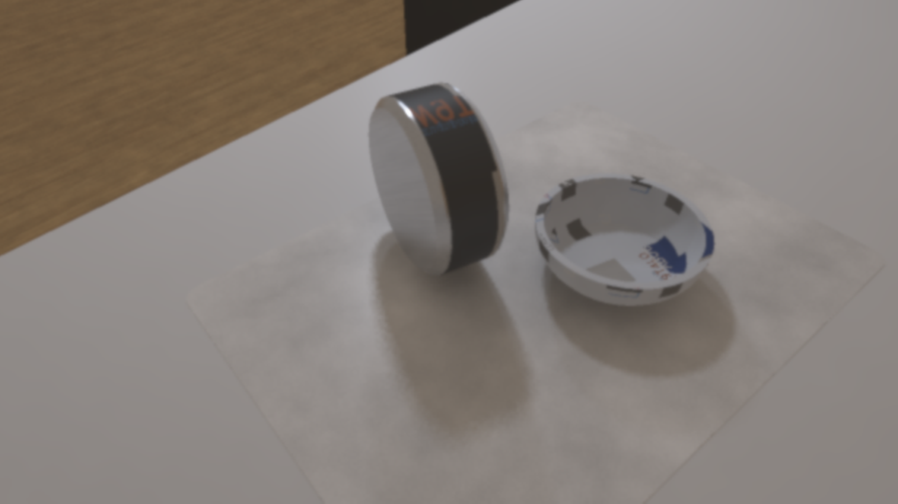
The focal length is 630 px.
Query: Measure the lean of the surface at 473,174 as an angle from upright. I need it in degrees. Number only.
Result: 37
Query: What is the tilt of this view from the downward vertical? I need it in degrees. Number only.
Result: 46
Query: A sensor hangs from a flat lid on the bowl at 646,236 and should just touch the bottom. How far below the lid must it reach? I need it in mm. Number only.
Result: 21
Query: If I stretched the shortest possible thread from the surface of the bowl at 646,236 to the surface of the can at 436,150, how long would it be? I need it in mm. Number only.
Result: 17
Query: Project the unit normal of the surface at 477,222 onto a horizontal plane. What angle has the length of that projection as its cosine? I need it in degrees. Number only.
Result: 9
